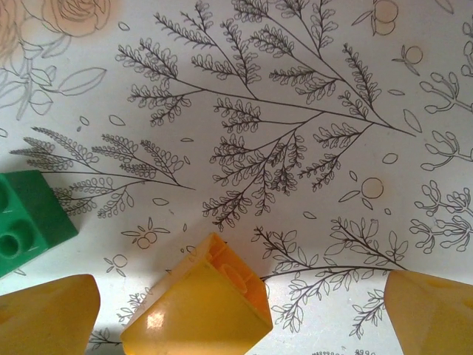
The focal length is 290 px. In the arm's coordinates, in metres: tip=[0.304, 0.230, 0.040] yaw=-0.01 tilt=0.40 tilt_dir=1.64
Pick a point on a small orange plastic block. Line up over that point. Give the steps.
Small orange plastic block: at (208, 308)
Spot straight below the gripper: (242, 287)
Offset right in the picture ≈ -0.011 m
Offset up in the picture ≈ -0.005 m
Picture right, in the arm's axes = (cos(yaw), sin(yaw)) = (cos(-0.01), sin(-0.01)) = (1.000, -0.010)
Picture up, in the arm's axes = (-sin(yaw), cos(yaw)) = (0.010, 1.000)
Move = offset right × picture right + offset up × picture up = -0.011 × (1.000, -0.010) + (-0.005) × (0.010, 1.000) = (-0.011, -0.005) m
New position = tip + move = (0.304, 0.230) + (-0.011, -0.005) = (0.293, 0.225) m
Distance to move = √((-0.011)² + (-0.005)²) = 0.012 m
Lined up to begin with (within 0.02 m)? 0.012 < 0.02, so yes
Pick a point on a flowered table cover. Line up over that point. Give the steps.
Flowered table cover: at (299, 129)
Spot straight below the gripper: (242, 287)
Offset right in the picture ≈ 0.023 m
Offset up in the picture ≈ 0.053 m
Picture right, in the arm's axes = (cos(yaw), sin(yaw)) = (cos(-0.01), sin(-0.01)) = (1.000, -0.010)
Picture up, in the arm's axes = (-sin(yaw), cos(yaw)) = (0.010, 1.000)
Move = offset right × picture right + offset up × picture up = 0.023 × (1.000, -0.010) + 0.053 × (0.010, 1.000) = (0.024, 0.053) m
New position = tip + move = (0.304, 0.230) + (0.024, 0.053) = (0.328, 0.283) m
Distance to move = √(0.024² + 0.053²) = 0.058 m
Lined up to begin with (within 0.02 m)? 0.058 ≥ 0.02, so no
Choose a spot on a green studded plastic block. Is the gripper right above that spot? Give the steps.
Green studded plastic block: at (35, 223)
Spot straight below the gripper: (242, 287)
Offset right in the picture ≈ -0.073 m
Offset up in the picture ≈ 0.019 m
Picture right, in the arm's axes = (cos(yaw), sin(yaw)) = (cos(-0.01), sin(-0.01)) = (1.000, -0.010)
Picture up, in the arm's axes = (-sin(yaw), cos(yaw)) = (0.010, 1.000)
Move = offset right × picture right + offset up × picture up = -0.073 × (1.000, -0.010) + 0.019 × (0.010, 1.000) = (-0.073, 0.020) m
New position = tip + move = (0.304, 0.230) + (-0.073, 0.020) = (0.231, 0.250) m
Distance to move = √((-0.073)² + 0.020²) = 0.076 m
Lined up (within 0.02 m)? 0.076 ≥ 0.02, so no
